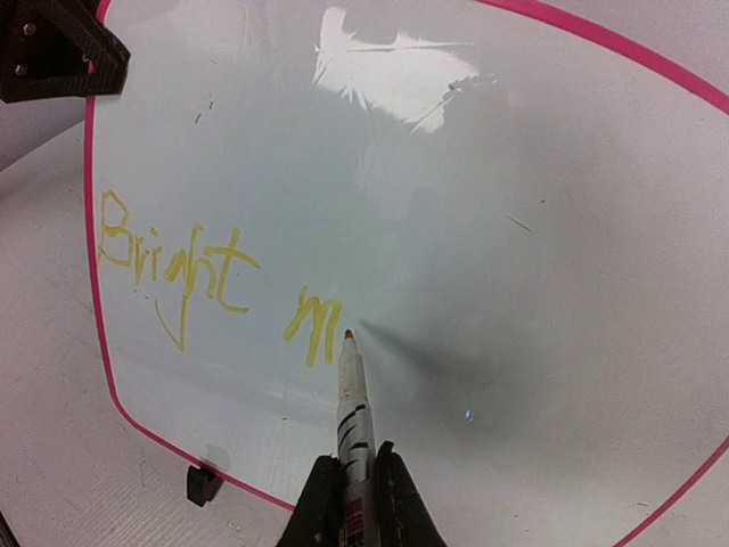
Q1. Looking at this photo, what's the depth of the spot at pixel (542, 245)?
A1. roughly 12.6 centimetres

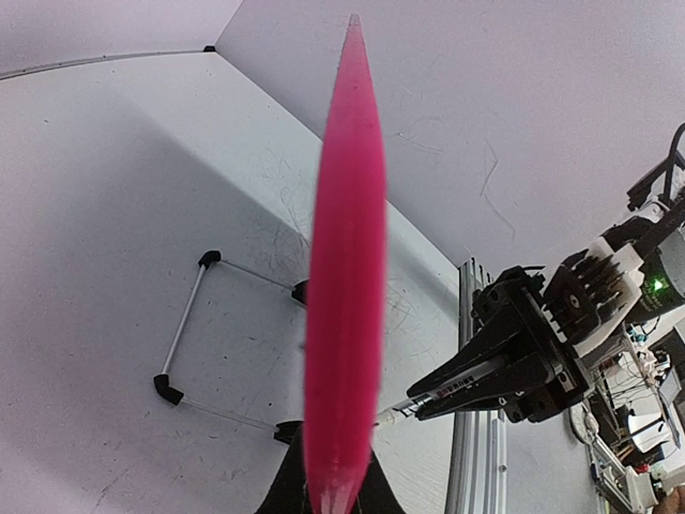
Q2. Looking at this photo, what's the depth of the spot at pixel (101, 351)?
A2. roughly 22.1 centimetres

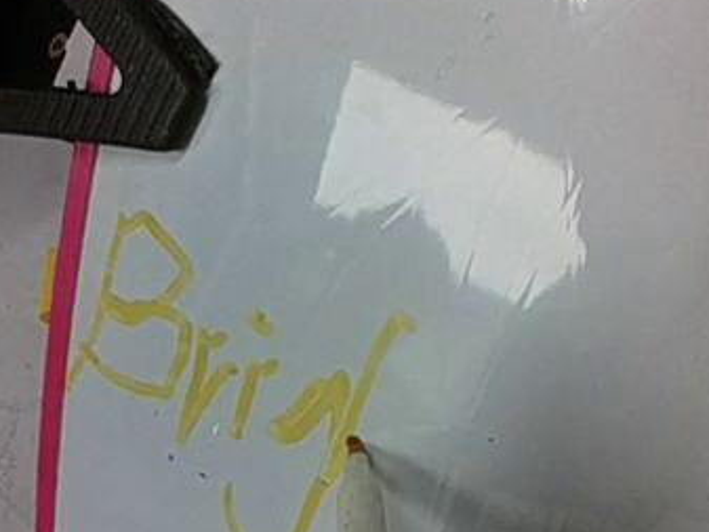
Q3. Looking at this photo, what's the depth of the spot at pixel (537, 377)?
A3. roughly 12.0 centimetres

